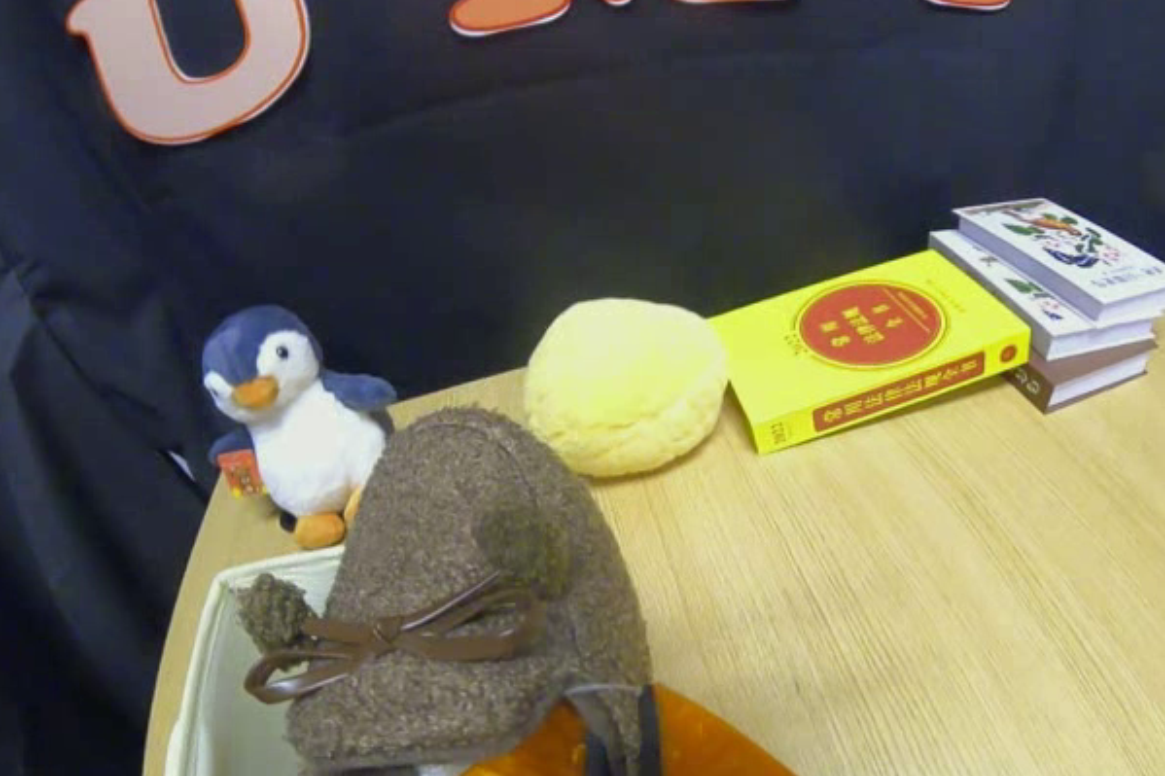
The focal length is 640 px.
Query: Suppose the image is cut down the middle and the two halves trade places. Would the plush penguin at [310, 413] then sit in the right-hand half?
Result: Yes
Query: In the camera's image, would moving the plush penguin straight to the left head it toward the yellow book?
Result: No
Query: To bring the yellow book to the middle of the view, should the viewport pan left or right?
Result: Right
